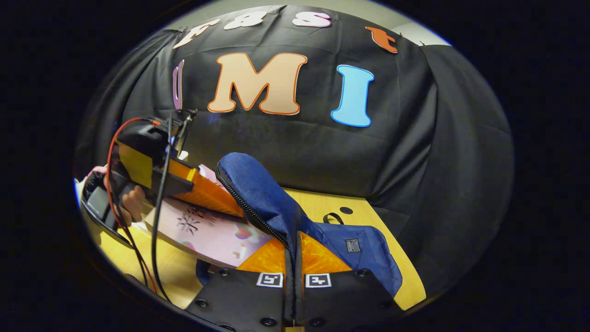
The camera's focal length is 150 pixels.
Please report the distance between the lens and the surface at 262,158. Estimated at 59cm.
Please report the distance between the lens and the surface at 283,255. Estimated at 9cm.
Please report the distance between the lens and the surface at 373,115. Estimated at 51cm.
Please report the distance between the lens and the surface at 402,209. Estimated at 66cm.
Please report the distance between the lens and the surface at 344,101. Estimated at 49cm.
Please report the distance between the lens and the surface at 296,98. Estimated at 49cm.
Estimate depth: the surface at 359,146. Around 56cm.
